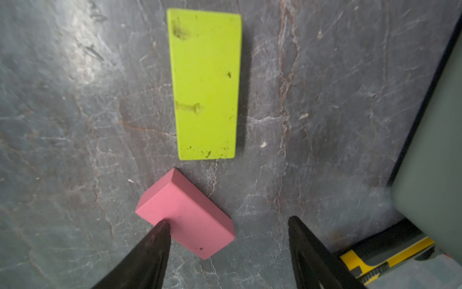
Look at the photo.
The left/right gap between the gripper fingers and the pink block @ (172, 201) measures 3 cm left.
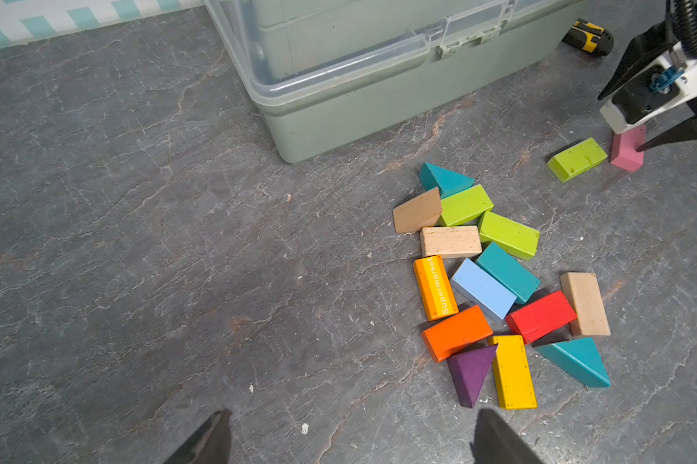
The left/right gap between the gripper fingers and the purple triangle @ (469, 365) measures 10 cm right.
